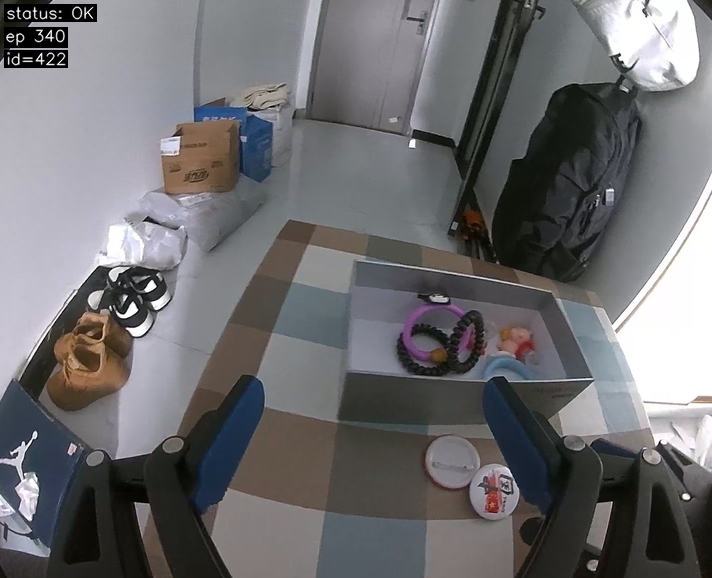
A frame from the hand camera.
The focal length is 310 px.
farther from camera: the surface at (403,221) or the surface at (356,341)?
That's the surface at (403,221).
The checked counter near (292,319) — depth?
That's 25.1 cm.
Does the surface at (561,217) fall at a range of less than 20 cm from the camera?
nope
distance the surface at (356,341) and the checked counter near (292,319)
Best guess: 5.5 cm.
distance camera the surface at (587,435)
Roughly 19.4 cm.
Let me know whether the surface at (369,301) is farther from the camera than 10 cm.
yep
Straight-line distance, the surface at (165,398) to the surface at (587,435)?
It's about 74.5 cm.
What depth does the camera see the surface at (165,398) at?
Roughly 56.5 cm from the viewpoint.
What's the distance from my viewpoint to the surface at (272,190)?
About 126.7 cm.
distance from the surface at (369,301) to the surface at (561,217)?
Somewhere around 42.6 cm.
